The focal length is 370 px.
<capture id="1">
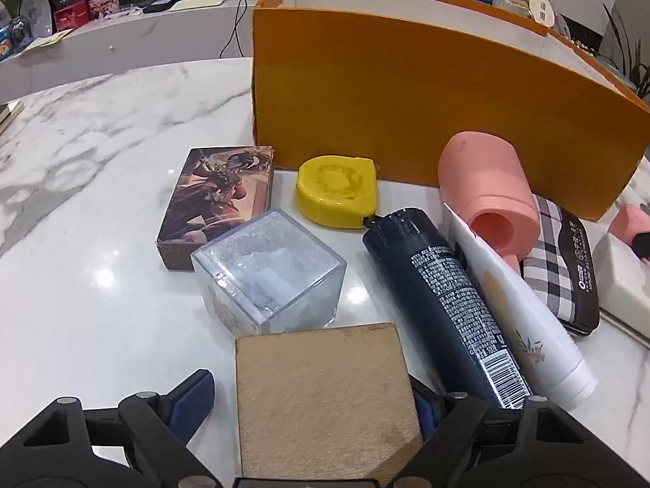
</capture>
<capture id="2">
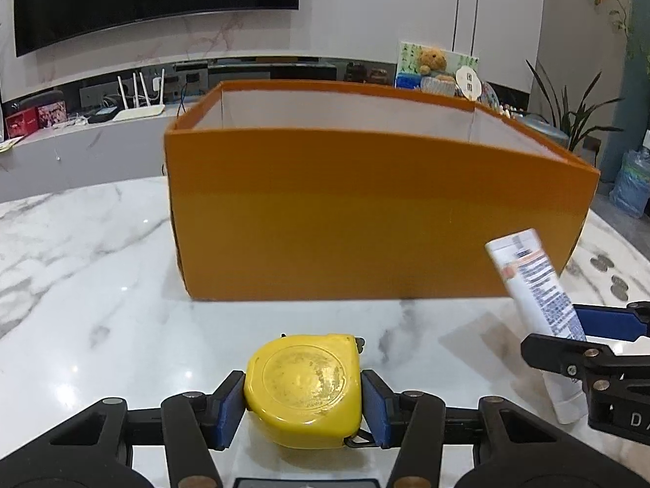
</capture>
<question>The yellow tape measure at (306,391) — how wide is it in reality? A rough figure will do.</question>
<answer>Around 0.04 m across.</answer>
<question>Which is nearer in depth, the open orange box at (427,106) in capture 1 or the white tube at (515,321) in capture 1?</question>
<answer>The white tube is closest.</answer>
